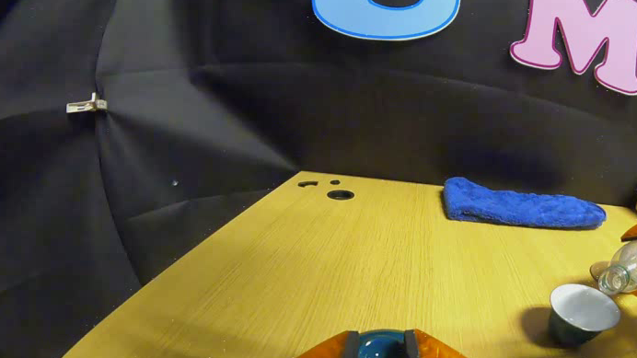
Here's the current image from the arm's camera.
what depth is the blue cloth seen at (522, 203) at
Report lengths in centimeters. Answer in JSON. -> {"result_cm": 50.2}
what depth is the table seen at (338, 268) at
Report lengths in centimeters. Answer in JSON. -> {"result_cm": 34.1}
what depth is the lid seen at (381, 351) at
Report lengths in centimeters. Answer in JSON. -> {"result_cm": 11.1}
